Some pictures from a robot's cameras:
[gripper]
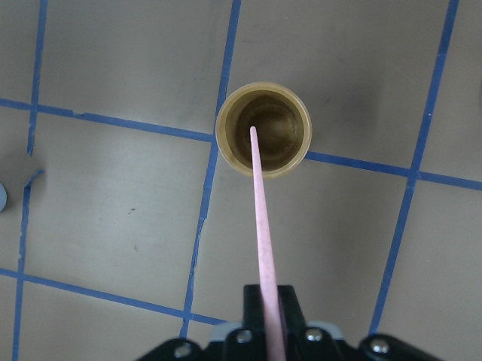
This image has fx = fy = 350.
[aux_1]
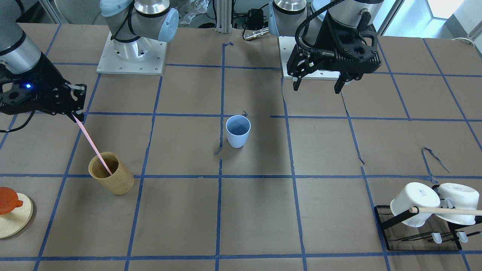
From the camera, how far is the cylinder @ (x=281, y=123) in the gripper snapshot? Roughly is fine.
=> 41 cm or so.
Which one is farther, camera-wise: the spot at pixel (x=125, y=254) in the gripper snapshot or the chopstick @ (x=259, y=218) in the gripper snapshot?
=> The spot at pixel (x=125, y=254) in the gripper snapshot is further away.
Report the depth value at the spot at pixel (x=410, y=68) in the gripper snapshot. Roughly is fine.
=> Estimated at 39 cm.
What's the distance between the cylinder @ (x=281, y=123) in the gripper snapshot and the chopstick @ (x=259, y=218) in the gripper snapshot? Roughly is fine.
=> About 23 cm.
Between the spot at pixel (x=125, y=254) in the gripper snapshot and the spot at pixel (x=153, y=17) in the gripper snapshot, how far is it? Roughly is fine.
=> That's roughly 30 cm.
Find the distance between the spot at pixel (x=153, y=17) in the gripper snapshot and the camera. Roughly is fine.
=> I'd say 42 cm.
